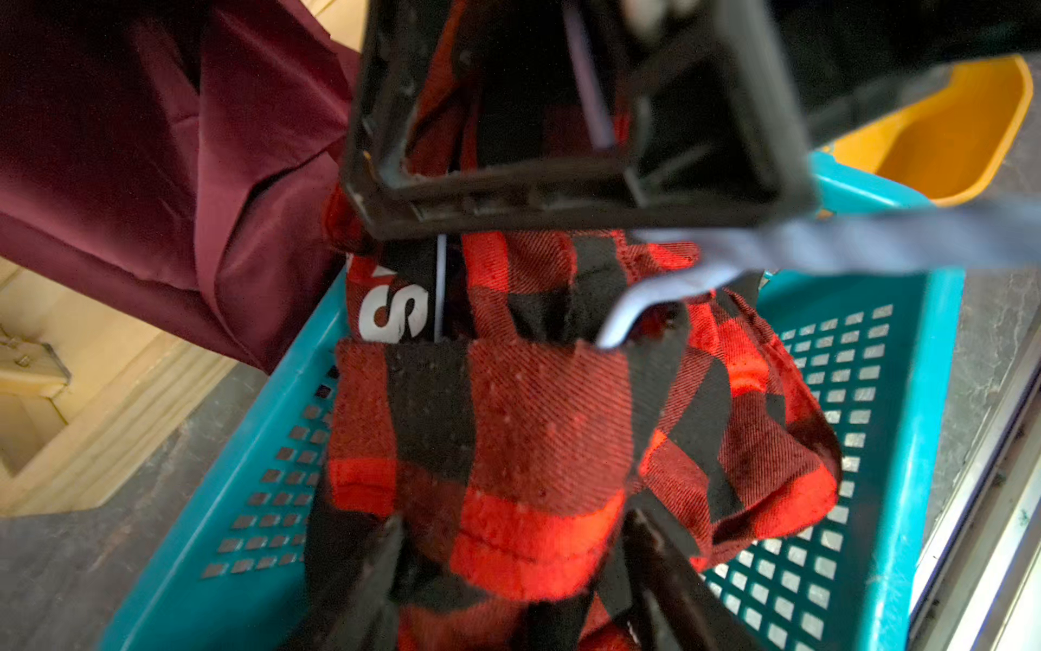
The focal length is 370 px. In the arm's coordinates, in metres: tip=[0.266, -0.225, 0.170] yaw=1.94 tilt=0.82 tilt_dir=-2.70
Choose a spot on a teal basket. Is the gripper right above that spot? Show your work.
Teal basket: pixel (923, 422)
Where the gripper would land: (529, 505)
Error right in the image ≈ 0.158 m
Error up in the image ≈ 0.030 m
Image right, in the arm's axes = (cos(yaw), sin(yaw)) = (cos(1.94), sin(1.94)) = (-0.361, 0.933)
Image up, in the arm's axes = (-sin(yaw), cos(yaw)) = (-0.933, -0.361)
Move = error right · image right + error up · image up = 0.158 · (-0.361, 0.933) + 0.030 · (-0.933, -0.361) = (-0.085, 0.137) m
Target = tip + move = (0.266, -0.225) + (-0.085, 0.137) = (0.181, -0.088) m
Length of the move = √((-0.085)² + 0.137²) = 0.161 m
Lined up (within 0.02 m)? 0.161 ≥ 0.02, so no
